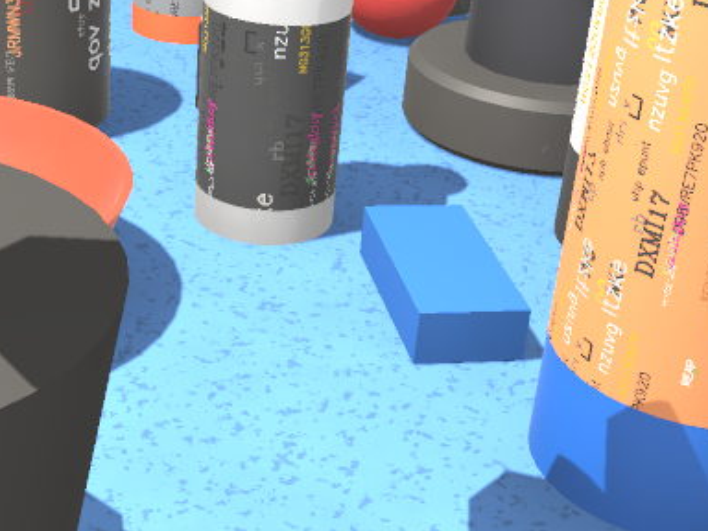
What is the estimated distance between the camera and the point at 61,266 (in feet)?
0.896

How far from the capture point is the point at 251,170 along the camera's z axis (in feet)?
1.734

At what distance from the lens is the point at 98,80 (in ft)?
2.003

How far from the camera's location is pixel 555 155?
62.1 cm

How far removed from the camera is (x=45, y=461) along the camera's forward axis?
248 millimetres

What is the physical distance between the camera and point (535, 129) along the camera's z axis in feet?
2.022
